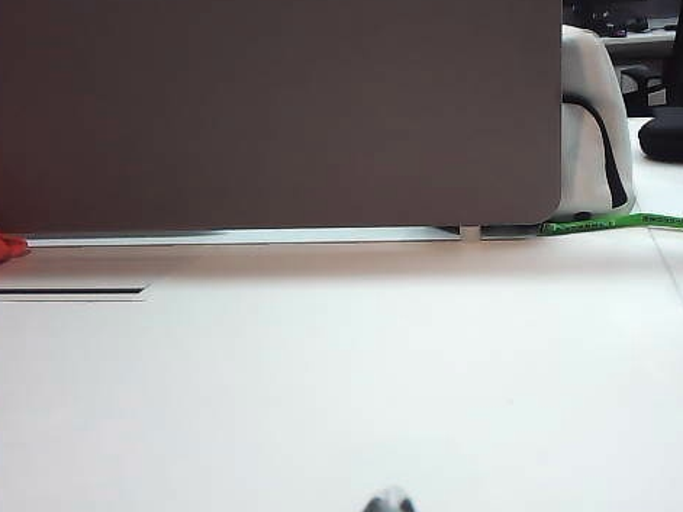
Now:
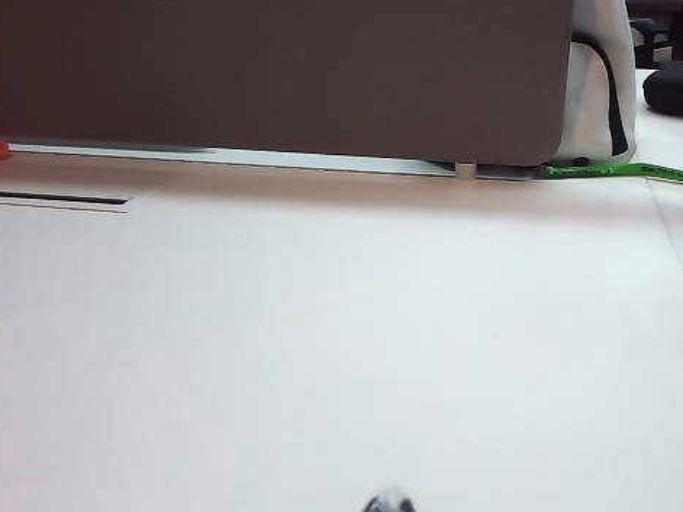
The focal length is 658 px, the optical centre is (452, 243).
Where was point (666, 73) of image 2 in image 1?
[660, 121]
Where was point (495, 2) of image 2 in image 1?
[486, 73]
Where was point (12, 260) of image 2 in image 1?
[36, 355]
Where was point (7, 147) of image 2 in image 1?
[27, 243]
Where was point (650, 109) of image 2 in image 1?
[647, 158]
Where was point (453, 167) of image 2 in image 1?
[458, 231]
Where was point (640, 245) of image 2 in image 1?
[646, 296]
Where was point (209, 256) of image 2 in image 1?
[226, 337]
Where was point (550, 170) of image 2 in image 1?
[553, 227]
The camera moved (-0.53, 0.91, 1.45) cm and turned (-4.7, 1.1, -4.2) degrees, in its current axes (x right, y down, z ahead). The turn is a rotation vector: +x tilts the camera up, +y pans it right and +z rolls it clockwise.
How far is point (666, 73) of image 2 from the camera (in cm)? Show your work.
Match in image 1: (660, 121)
Lens distortion: small
Corrected for the turn = (660, 121) rotated by (4.7, -1.1, 4.2) degrees = (660, 81)
Disparity in y = 81 - 73 = 8 px, too small to triangulate
Depth ~ 102.7 cm
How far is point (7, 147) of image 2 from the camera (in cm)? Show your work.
Match in image 1: (27, 243)
Lens distortion: small
Corrected for the turn = (27, 243) rotated by (4.7, -1.1, 4.2) degrees = (10, 156)
Disparity in y = 156 - 147 = 9 px, too small to triangulate
Depth ~ 76.9 cm
